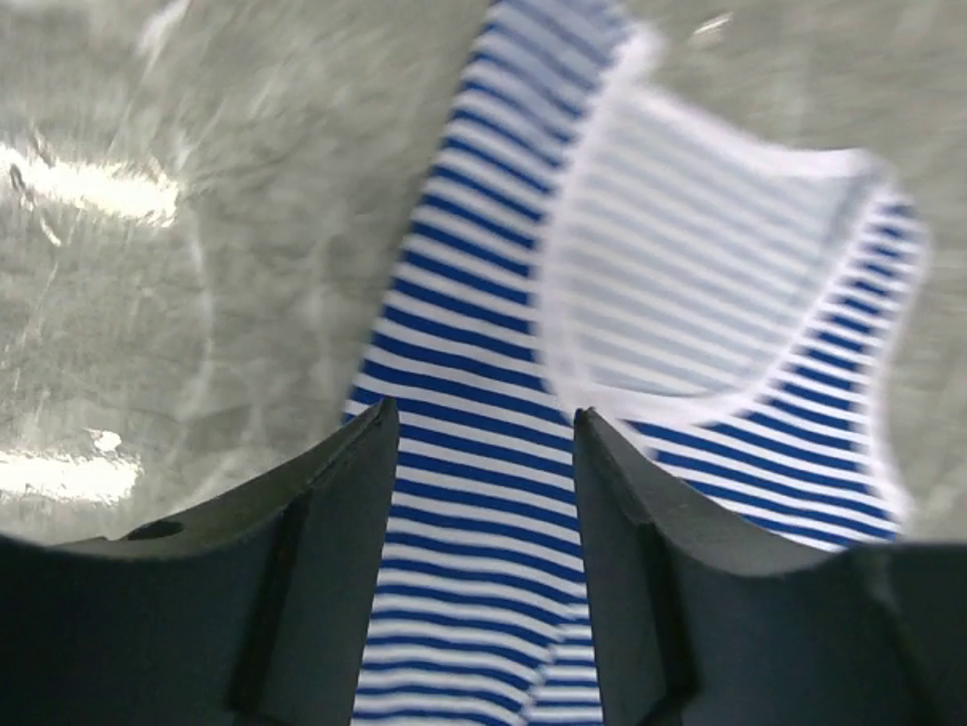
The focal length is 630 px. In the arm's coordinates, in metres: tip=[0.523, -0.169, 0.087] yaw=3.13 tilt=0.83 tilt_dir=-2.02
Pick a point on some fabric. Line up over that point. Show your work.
Fabric: pixel (612, 253)
Going straight down, the gripper lands at: (404, 368)
Gap right in the picture ≈ 0.082 m
Gap up in the picture ≈ 0.040 m
Picture right, in the arm's axes = (cos(yaw), sin(yaw)) = (cos(3.13), sin(3.13)) = (-1.000, 0.012)
Picture up, in the arm's axes = (-sin(yaw), cos(yaw)) = (-0.012, -1.000)
Move = gap right · picture right + gap up · picture up = 0.082 · (-1.000, 0.012) + 0.040 · (-0.012, -1.000) = (-0.082, -0.039) m
New position = tip + move = (0.523, -0.169) + (-0.082, -0.039) = (0.441, -0.208) m
Distance to move = √((-0.082)² + (-0.039)²) = 0.091 m
Lined up before the move (within 0.02 m)? 0.091 ≥ 0.02, so no
